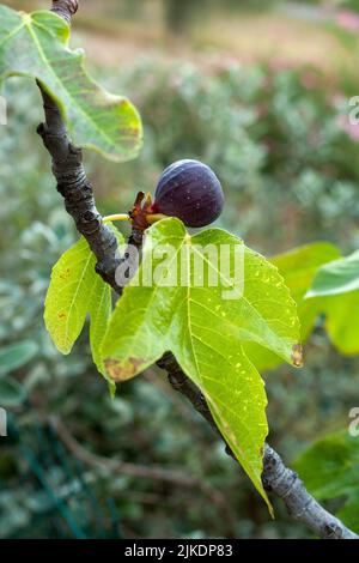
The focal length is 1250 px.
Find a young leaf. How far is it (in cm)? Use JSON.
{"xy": [207, 326], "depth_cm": 69.3}
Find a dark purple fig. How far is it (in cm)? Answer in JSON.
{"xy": [189, 193], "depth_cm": 72.6}
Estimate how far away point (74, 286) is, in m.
0.751
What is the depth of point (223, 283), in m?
0.701
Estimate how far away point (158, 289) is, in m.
0.674
